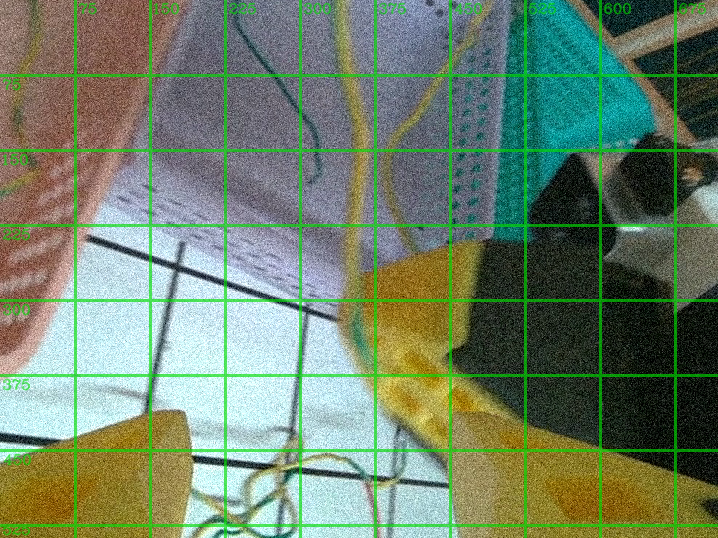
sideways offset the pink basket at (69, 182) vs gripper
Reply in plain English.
It comes to 0.11 meters to the left.
